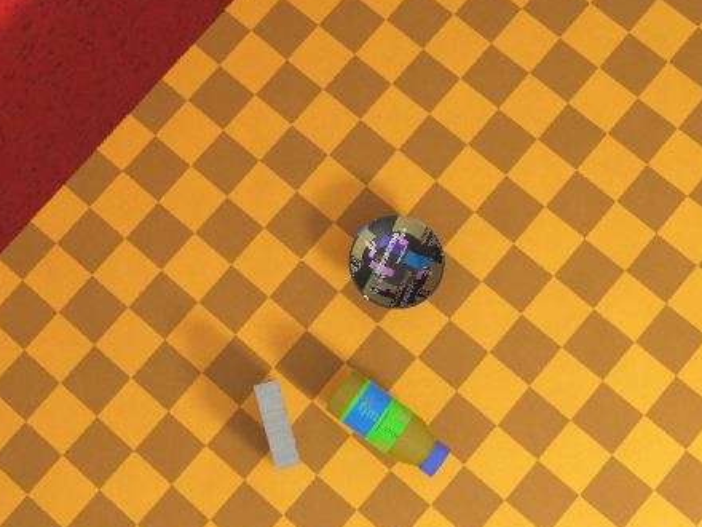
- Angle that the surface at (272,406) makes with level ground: 1°
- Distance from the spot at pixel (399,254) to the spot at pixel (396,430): 16 cm
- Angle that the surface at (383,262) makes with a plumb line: 90°
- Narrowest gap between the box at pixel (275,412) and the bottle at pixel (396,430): 3 cm
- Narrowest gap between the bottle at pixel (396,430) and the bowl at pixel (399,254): 6 cm
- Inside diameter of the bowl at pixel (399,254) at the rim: 8 cm
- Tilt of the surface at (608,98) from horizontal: 0°
